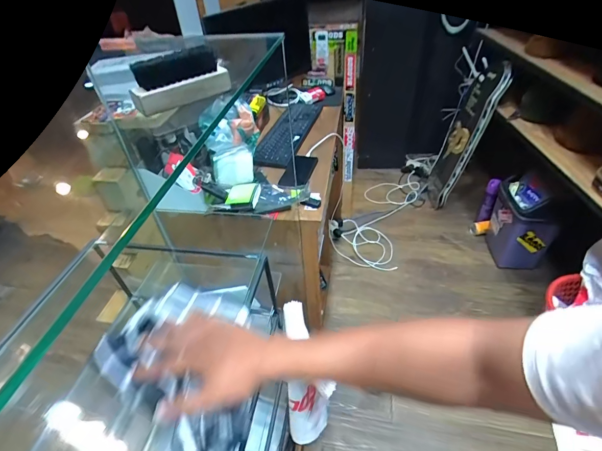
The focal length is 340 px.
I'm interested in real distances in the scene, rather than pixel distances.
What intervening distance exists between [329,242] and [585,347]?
1482 millimetres

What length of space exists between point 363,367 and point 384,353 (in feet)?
0.090

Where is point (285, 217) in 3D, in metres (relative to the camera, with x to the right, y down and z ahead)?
(-0.040, -0.021, 0.847)

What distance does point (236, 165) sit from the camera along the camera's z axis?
34.29 inches

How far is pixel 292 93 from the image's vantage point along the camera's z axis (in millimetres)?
1428

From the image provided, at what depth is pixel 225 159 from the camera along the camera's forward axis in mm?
855

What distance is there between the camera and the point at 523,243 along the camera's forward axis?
1.480m

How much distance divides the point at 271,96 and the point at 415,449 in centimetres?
145.0

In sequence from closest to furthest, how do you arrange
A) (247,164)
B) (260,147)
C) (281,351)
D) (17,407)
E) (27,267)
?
(281,351) → (247,164) → (260,147) → (17,407) → (27,267)

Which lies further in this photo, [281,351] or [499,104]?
[499,104]

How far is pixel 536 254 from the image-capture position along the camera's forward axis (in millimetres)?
1522

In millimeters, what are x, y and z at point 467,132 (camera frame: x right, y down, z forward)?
(810, -452, 1629)

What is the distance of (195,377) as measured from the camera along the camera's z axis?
0.407 meters

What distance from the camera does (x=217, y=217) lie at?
85.4 centimetres

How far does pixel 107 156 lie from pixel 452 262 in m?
1.536

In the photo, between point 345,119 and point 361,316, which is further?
point 345,119

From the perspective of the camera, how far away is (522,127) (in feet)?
4.683

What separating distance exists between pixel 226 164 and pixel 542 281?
153.1 cm

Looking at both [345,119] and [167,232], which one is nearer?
[167,232]

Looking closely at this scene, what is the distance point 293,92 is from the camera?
141.5cm

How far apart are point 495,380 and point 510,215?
143.5 centimetres

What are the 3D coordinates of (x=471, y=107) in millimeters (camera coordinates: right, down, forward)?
(823, -573, 1627)

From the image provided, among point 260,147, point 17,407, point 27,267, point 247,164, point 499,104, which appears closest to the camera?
point 247,164
